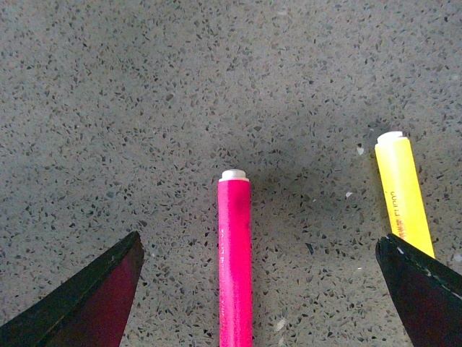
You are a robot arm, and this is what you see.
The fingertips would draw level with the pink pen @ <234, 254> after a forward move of 0.8 inches.
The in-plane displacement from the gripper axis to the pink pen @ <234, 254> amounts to 0.2 inches to the left and 1.0 inches down.
